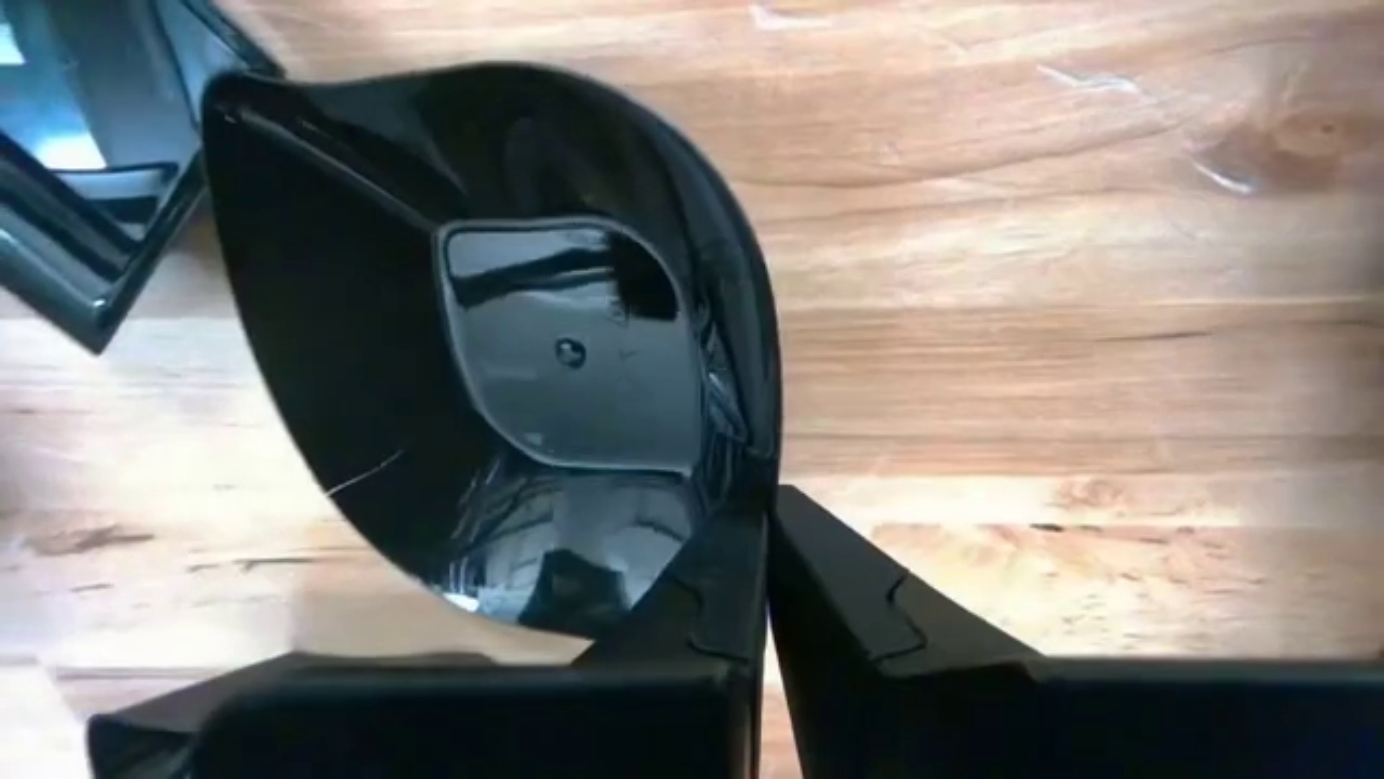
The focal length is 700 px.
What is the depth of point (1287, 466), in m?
0.124
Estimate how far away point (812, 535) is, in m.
0.084
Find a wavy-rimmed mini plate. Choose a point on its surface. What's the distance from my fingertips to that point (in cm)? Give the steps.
Where the fingertips would meet: at (773, 510), depth ≈ 10.9 cm
Wavy-rimmed mini plate: at (509, 371), depth ≈ 12.3 cm
Ahead = object depth - fingertip depth = 12.3 - 10.9 = 1.4 cm
Right of the fingertips ≈ -4.5 cm
Down from the fingertips ≈ -2.2 cm
Distance = sqrt(ahead^2 + right^2 + down^2) = sqrt(1.4^2 + (-4.5)^2 + (-2.2)^2) = 5.2 cm
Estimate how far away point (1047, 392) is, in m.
0.122
